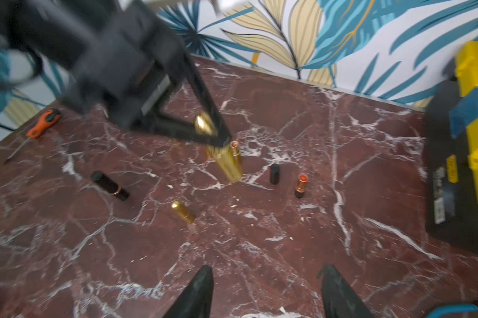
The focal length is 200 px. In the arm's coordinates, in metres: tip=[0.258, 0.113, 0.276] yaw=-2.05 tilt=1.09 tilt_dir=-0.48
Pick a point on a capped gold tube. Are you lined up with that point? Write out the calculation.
Capped gold tube: pixel (184, 212)
Going straight down, the gripper lands at: (265, 303)
Error right in the picture ≈ -0.140 m
Error up in the picture ≈ 0.119 m
Picture right, in the arm's axes = (cos(yaw), sin(yaw)) = (cos(-2.05), sin(-2.05)) = (-0.461, -0.887)
Picture up, in the arm's axes = (-sin(yaw), cos(yaw)) = (0.887, -0.461)
Move = error right × picture right + error up × picture up = -0.140 × (-0.461, -0.887) + 0.119 × (0.887, -0.461) = (0.170, 0.069) m
Target = tip + move = (0.258, 0.113) + (0.170, 0.069) = (0.428, 0.182) m
Distance to move = √(0.170² + 0.069²) = 0.183 m
Lined up (within 0.02 m)? 0.183 ≥ 0.02, so no
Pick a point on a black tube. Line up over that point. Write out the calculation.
Black tube: pixel (110, 186)
Going straight down, the gripper lands at: (265, 303)
Error right in the picture ≈ -0.286 m
Error up in the picture ≈ 0.161 m
Picture right, in the arm's axes = (cos(yaw), sin(yaw)) = (cos(-2.05), sin(-2.05)) = (-0.461, -0.887)
Picture up, in the arm's axes = (-sin(yaw), cos(yaw)) = (0.887, -0.461)
Move = error right × picture right + error up × picture up = -0.286 × (-0.461, -0.887) + 0.161 × (0.887, -0.461) = (0.275, 0.179) m
Target = tip + move = (0.258, 0.113) + (0.275, 0.179) = (0.533, 0.292) m
Distance to move = √(0.275² + 0.179²) = 0.328 m
Lined up to begin with (within 0.02 m)? 0.328 ≥ 0.02, so no
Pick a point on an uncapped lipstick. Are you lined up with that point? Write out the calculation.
Uncapped lipstick: pixel (301, 184)
Going straight down, the gripper lands at: (265, 303)
Error right in the picture ≈ 0.063 m
Error up in the picture ≈ 0.165 m
Picture right, in the arm's axes = (cos(yaw), sin(yaw)) = (cos(-2.05), sin(-2.05)) = (-0.461, -0.887)
Picture up, in the arm's axes = (-sin(yaw), cos(yaw)) = (0.887, -0.461)
Move = error right × picture right + error up × picture up = 0.063 × (-0.461, -0.887) + 0.165 × (0.887, -0.461) = (0.117, -0.132) m
Target = tip + move = (0.258, 0.113) + (0.117, -0.132) = (0.375, -0.019) m
Distance to move = √(0.117² + (-0.132)²) = 0.176 m
Lined up (within 0.02 m)? 0.176 ≥ 0.02, so no
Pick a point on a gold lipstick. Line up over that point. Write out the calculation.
Gold lipstick: pixel (228, 164)
Going straight down, the gripper lands at: (265, 303)
Error right in the picture ≈ -0.039 m
Error up in the picture ≈ 0.100 m
Picture right, in the arm's axes = (cos(yaw), sin(yaw)) = (cos(-2.05), sin(-2.05)) = (-0.461, -0.887)
Picture up, in the arm's axes = (-sin(yaw), cos(yaw)) = (0.887, -0.461)
Move = error right × picture right + error up × picture up = -0.039 × (-0.461, -0.887) + 0.100 × (0.887, -0.461) = (0.107, -0.012) m
Target = tip + move = (0.258, 0.113) + (0.107, -0.012) = (0.365, 0.101) m
Distance to move = √(0.107² + (-0.012)²) = 0.108 m
Lined up to begin with (within 0.02 m)? 0.108 ≥ 0.02, so no
